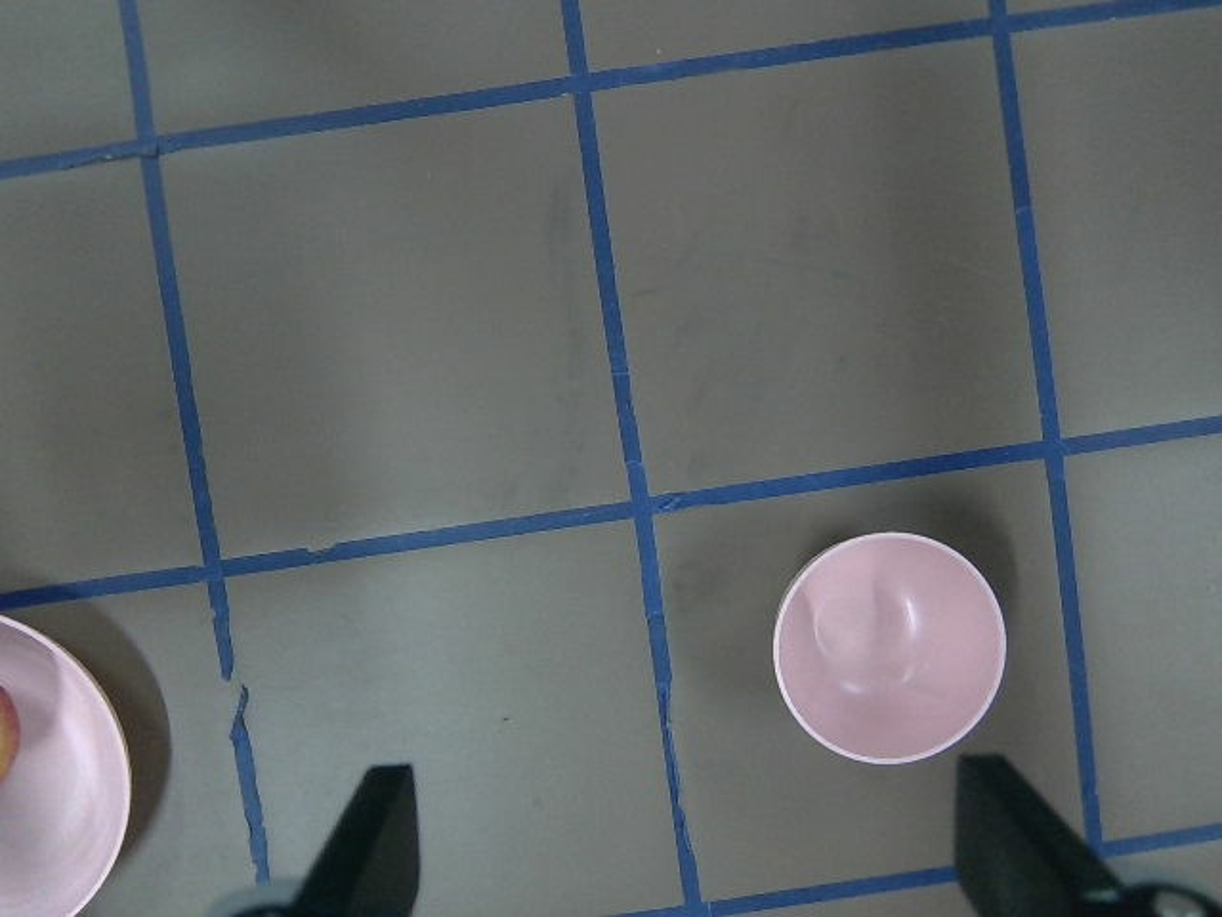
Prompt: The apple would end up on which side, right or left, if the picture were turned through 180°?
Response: Right

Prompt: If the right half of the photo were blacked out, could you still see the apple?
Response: Yes

